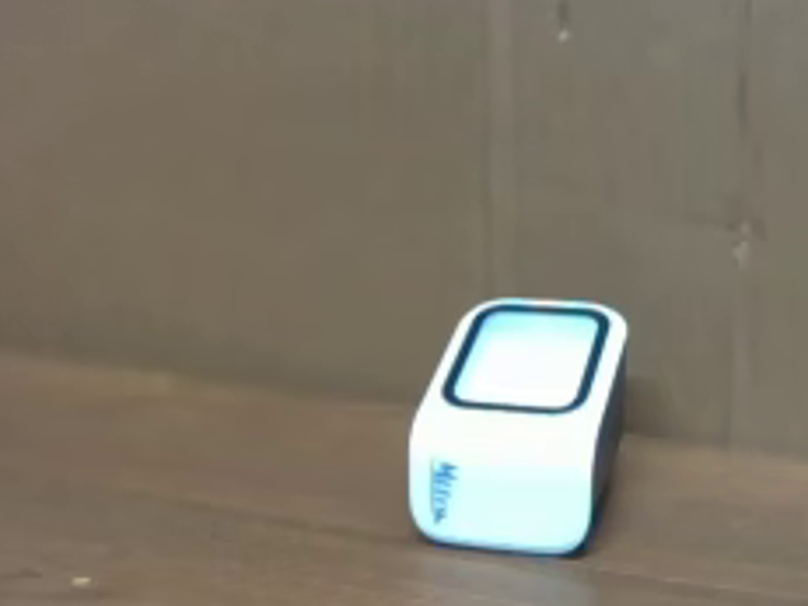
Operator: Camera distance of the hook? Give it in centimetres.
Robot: no hook in view
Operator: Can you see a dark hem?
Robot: no
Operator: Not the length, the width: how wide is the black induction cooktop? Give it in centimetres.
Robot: not found
